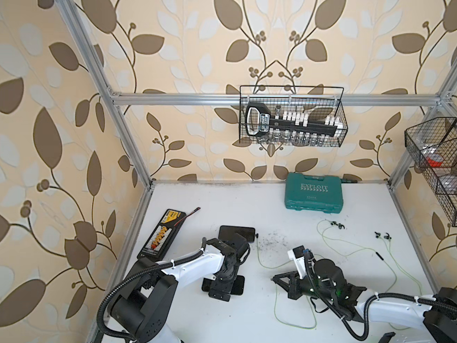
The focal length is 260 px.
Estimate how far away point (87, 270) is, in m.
0.849
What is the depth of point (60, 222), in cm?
73.1
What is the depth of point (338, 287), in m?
0.664
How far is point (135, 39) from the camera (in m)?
0.813
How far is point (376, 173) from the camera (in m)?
1.236
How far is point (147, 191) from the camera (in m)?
1.265
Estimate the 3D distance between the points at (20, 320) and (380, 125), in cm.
128.9
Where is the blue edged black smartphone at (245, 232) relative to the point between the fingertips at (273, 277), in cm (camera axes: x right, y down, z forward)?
-9.8, -12.1, 24.0
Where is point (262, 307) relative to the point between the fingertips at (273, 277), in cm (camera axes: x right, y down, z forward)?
-3.6, 11.2, 4.0
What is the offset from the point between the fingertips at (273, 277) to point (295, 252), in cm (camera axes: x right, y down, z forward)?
5.9, -9.2, -6.3
